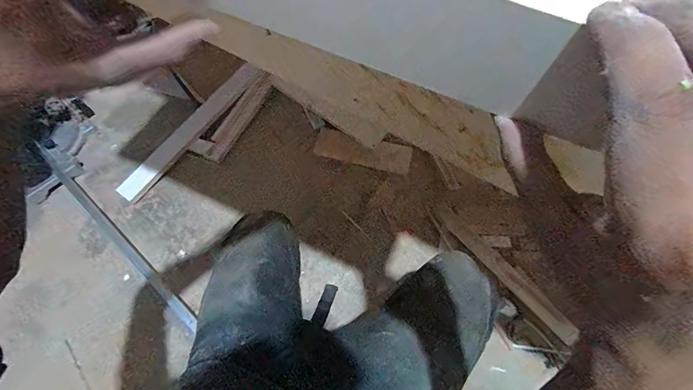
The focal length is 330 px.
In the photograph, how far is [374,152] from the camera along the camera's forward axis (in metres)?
1.012

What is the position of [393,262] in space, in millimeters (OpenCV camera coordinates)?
(127, 184, 885)

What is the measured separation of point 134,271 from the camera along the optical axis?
0.852m

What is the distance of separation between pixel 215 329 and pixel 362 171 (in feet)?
1.976

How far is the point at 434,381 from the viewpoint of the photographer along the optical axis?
0.457m

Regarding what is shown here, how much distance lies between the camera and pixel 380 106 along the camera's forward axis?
98.1cm

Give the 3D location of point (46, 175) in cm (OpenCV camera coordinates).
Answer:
(-82.8, -5.5, 90.3)

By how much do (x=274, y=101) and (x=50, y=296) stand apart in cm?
77.8

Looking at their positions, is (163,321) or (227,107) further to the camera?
(227,107)

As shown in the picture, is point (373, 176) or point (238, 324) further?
point (373, 176)

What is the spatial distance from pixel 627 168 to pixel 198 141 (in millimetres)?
1044

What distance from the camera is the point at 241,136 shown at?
102.1 centimetres

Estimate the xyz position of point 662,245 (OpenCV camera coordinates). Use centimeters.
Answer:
(9.4, 1.5, 9.7)

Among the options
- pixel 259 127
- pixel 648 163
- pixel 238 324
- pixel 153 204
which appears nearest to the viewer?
pixel 648 163

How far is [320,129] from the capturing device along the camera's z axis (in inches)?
40.78

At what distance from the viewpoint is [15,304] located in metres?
0.787

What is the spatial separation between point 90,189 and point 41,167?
131 millimetres

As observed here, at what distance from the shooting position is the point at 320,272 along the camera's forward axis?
2.895ft

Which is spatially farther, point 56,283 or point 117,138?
point 117,138

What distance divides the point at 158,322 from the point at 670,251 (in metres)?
0.954

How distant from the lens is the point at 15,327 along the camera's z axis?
0.765 meters

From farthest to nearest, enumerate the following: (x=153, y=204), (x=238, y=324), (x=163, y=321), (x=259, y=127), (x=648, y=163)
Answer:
1. (x=259, y=127)
2. (x=153, y=204)
3. (x=163, y=321)
4. (x=238, y=324)
5. (x=648, y=163)

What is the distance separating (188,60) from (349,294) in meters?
0.884
